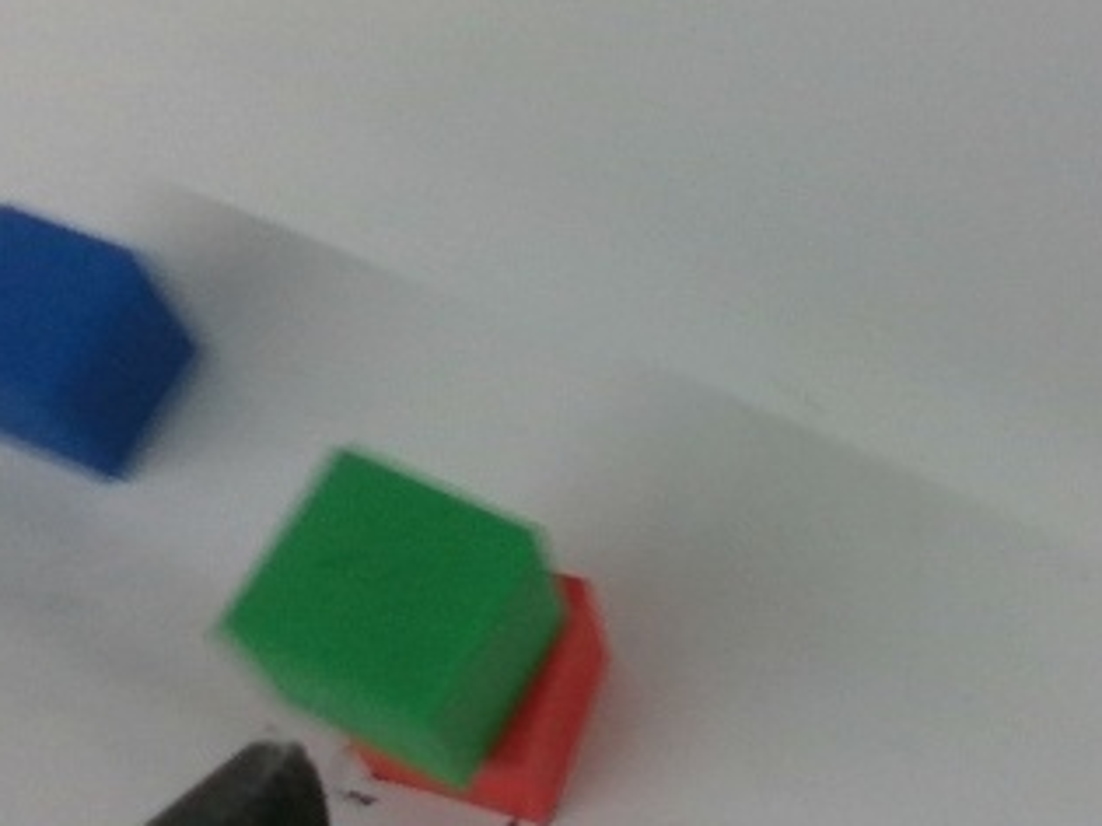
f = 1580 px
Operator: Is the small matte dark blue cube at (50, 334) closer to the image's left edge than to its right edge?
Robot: yes
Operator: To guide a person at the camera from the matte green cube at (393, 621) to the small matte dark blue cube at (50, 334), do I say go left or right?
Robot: left
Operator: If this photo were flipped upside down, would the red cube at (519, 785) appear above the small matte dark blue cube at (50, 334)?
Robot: yes
